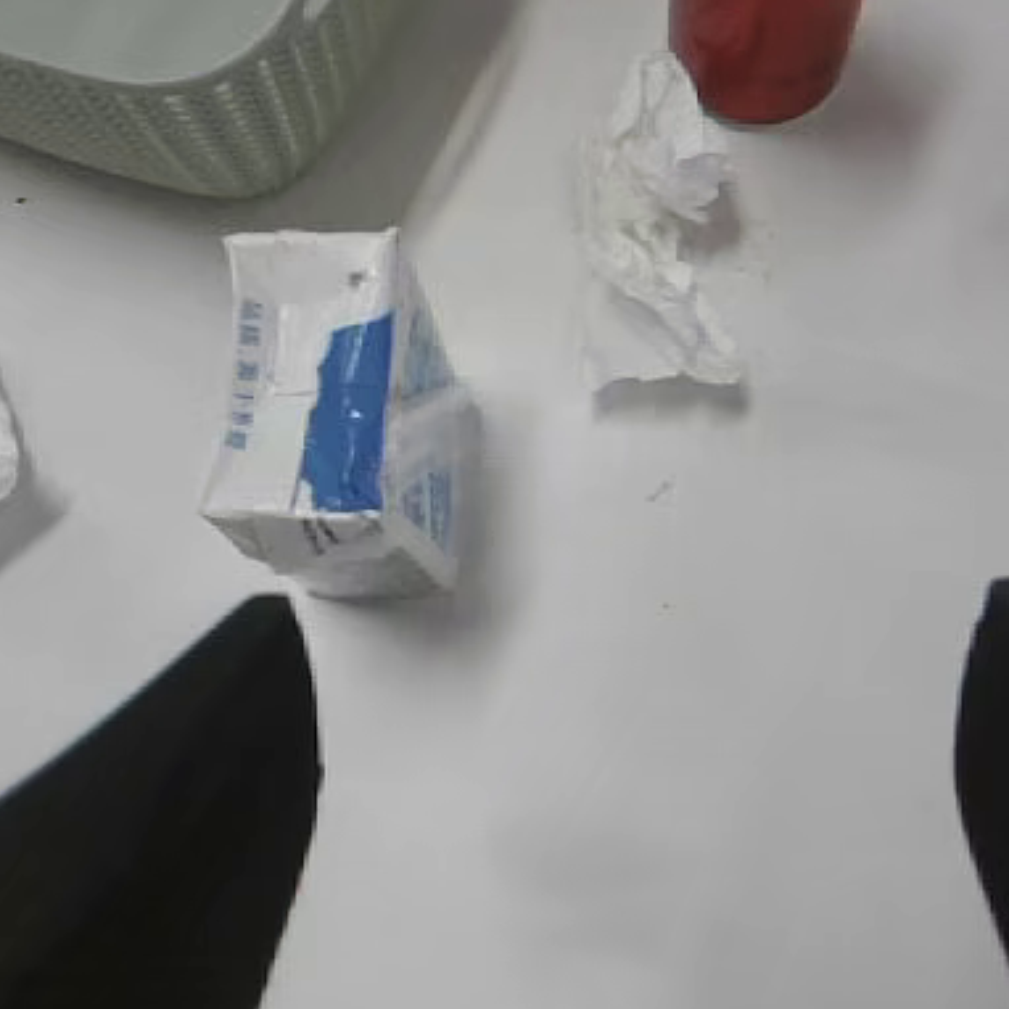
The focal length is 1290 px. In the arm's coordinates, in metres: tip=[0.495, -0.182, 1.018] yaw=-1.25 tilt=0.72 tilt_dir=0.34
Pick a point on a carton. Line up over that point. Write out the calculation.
Carton: pixel (326, 447)
Going straight down, the gripper lands at: (651, 770)
Gap right in the image: about -0.066 m
Gap up in the image: about 0.062 m
Image right, in the arm's axes = (cos(yaw), sin(yaw)) = (cos(-1.25), sin(-1.25)) = (0.315, -0.949)
Image up, in the arm's axes = (-sin(yaw), cos(yaw)) = (0.949, 0.315)
Move = gap right * image right + gap up * image up = -0.066 * (0.315, -0.949) + 0.062 * (0.949, 0.315) = (0.038, 0.082) m
Goal = tip + move = (0.495, -0.182) + (0.038, 0.082) = (0.533, -0.100) m
Length of the move = sqrt(0.038^2 + 0.082^2) = 0.090 m
Lined up to begin with (within 0.02 m)? 0.090 >= 0.02, so no
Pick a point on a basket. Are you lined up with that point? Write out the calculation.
Basket: pixel (209, 117)
Going straight down, the gripper lands at: (651, 770)
Gap right in the image: about -0.106 m
Gap up in the image: about 0.154 m
Image right, in the arm's axes = (cos(yaw), sin(yaw)) = (cos(-1.25), sin(-1.25)) = (0.315, -0.949)
Image up, in the arm's axes = (-sin(yaw), cos(yaw)) = (0.949, 0.315)
Move = gap right * image right + gap up * image up = -0.106 * (0.315, -0.949) + 0.154 * (0.949, 0.315) = (0.113, 0.149) m
Goal = tip + move = (0.495, -0.182) + (0.113, 0.149) = (0.608, -0.033) m
Length of the move = sqrt(0.113^2 + 0.149^2) = 0.187 m
Lined up (within 0.02 m)? 0.187 >= 0.02, so no
